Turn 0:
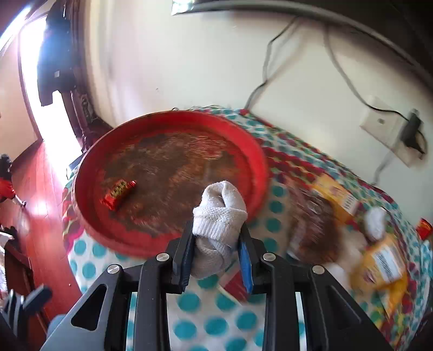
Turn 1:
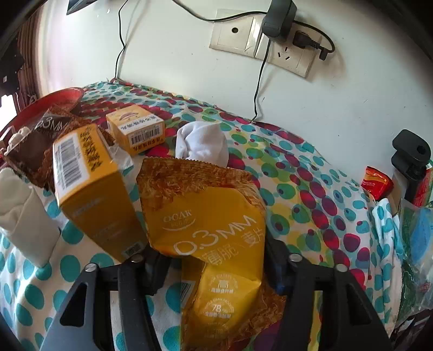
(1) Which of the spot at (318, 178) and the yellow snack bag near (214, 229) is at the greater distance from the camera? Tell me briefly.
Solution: The spot at (318, 178).
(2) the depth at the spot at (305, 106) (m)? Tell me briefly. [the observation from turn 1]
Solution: Approximately 0.227 m.
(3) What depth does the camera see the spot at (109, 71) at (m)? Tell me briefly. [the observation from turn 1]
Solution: 0.344 m, roughly.
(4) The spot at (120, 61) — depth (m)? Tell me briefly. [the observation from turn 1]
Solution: Close to 0.307 m.
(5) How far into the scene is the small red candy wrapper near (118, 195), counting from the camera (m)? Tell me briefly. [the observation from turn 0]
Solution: Somewhere near 0.209 m.
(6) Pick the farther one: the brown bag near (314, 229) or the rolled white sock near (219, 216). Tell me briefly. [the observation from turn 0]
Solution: Probably the brown bag.
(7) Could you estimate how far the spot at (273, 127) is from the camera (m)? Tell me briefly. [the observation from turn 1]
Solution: It's about 0.278 m away.
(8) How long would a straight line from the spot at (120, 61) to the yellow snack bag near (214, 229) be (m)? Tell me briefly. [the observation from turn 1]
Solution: Approximately 0.500 m.
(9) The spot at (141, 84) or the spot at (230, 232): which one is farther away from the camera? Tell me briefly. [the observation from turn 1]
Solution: The more distant is the spot at (141, 84).
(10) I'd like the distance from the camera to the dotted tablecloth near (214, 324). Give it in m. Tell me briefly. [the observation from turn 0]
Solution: It's 0.128 m away.
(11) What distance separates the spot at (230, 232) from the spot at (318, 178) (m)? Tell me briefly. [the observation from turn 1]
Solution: Best guess: 0.202 m.
